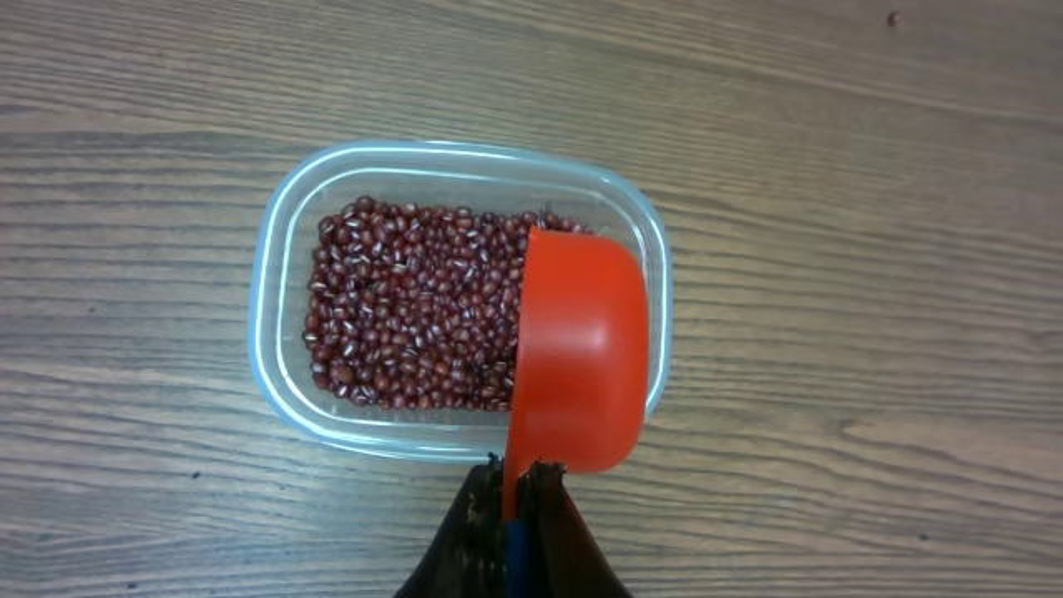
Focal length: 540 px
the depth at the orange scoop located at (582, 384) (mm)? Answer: About 113 mm.
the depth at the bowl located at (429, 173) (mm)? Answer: About 215 mm.
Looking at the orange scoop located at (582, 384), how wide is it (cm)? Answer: Around 2.9 cm, I'd say.
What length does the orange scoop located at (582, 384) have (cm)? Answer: I'd say 5.4 cm.
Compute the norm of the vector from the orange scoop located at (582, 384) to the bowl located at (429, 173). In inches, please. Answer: Looks like 5.2 in.
